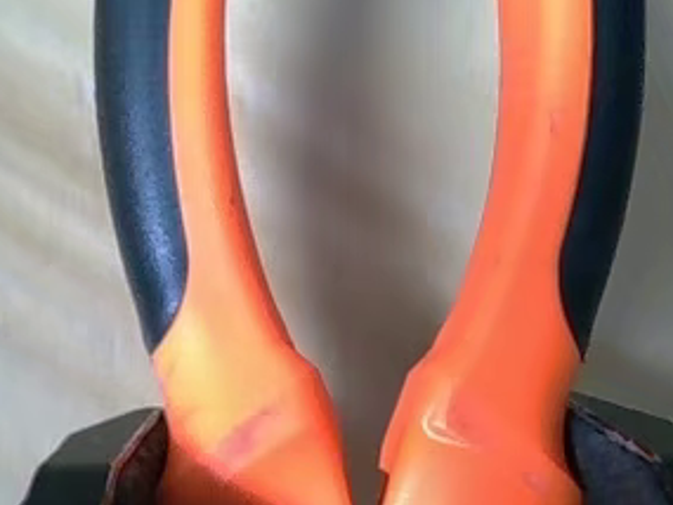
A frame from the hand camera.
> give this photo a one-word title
grips
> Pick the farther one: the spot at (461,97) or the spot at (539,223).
It would be the spot at (461,97).
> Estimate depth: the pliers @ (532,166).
Depth: 9.2 cm.
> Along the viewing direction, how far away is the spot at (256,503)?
Maybe 8.3 cm.
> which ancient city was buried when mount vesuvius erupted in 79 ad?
pompeii was buried by the eruption, along with nearby herculaneum.
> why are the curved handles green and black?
they're actually orange and black, not green and black.
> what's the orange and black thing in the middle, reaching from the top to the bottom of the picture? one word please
pliers
